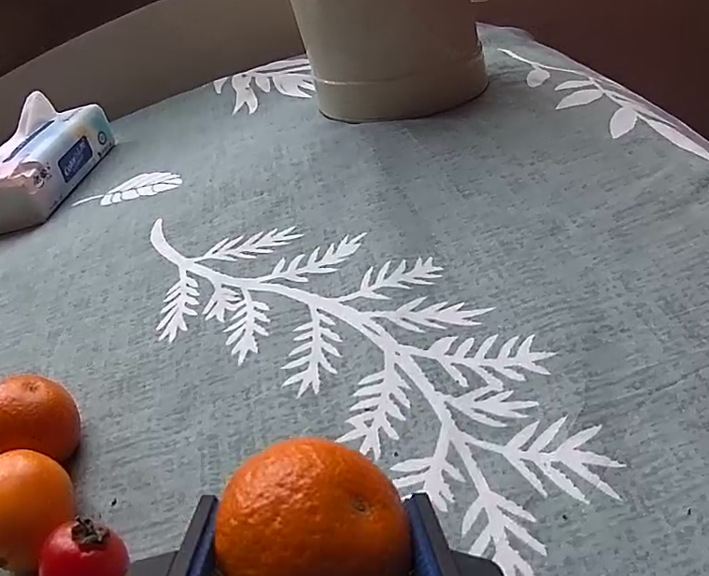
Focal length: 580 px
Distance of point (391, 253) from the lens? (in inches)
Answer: 9.3in
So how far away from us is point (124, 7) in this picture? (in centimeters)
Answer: 54.6cm
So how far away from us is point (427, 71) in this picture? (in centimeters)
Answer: 34.9cm
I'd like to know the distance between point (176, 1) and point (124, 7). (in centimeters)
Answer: 5.8cm
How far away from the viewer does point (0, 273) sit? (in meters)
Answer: 0.324m
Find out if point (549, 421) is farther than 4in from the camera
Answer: yes
